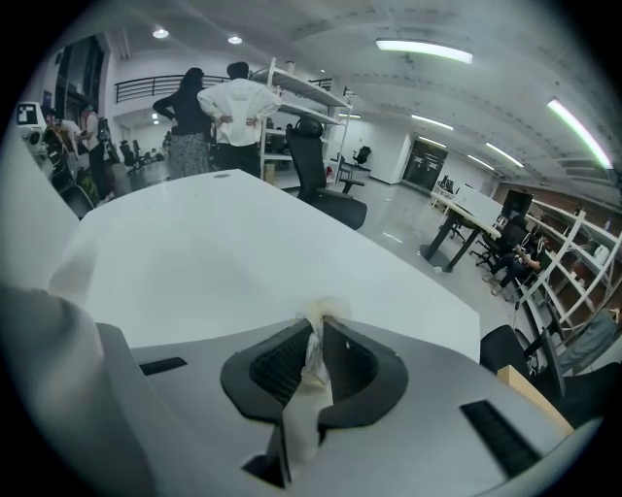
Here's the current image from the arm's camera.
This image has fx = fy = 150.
How far away does the tissue sit from the point where this was shot (centimetres)?
Answer: 9.5
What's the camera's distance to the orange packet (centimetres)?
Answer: no orange packet in this image
